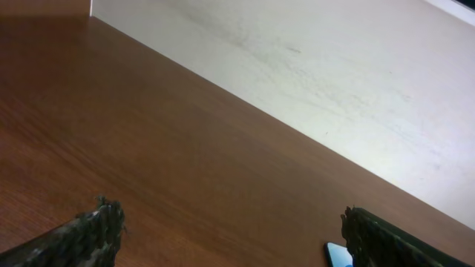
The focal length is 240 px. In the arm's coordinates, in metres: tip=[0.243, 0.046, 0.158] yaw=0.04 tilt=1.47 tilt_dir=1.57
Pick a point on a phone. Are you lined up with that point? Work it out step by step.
Phone: pixel (338, 256)
Where the gripper would land if it went straight down: below the image
Gap right in the image ≈ 0.230 m
Gap up in the image ≈ 0.129 m
Image right, in the arm's axes = (cos(yaw), sin(yaw)) = (cos(0.04), sin(0.04)) = (0.999, 0.040)
Image up, in the arm's axes = (-sin(yaw), cos(yaw)) = (-0.040, 0.999)
Move = gap right × image right + gap up × image up = 0.230 × (0.999, 0.040) + 0.129 × (-0.040, 0.999) = (0.225, 0.138) m
New position = tip + move = (0.243, 0.046) + (0.225, 0.138) = (0.468, 0.184) m
Length of the move = √(0.225² + 0.138²) = 0.264 m
Lined up (within 0.02 m)? 0.264 ≥ 0.02, so no
